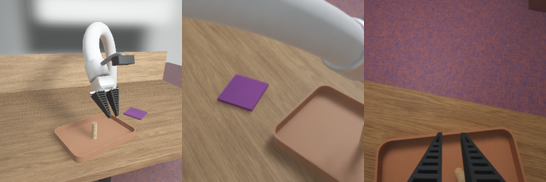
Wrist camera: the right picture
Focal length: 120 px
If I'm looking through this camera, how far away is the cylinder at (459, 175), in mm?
From the lens, the cylinder at (459, 175) is about 195 mm away.
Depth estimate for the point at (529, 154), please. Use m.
The point at (529, 154) appears at a camera distance of 0.258 m.
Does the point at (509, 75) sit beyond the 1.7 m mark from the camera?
No
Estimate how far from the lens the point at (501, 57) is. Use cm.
From the lens, the point at (501, 57) is about 127.3 cm away.
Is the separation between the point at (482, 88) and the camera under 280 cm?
Yes
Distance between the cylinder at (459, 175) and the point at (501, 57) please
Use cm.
In the real scene, the cylinder at (459, 175) and the point at (501, 57) are separated by 125.4 cm, point to point.
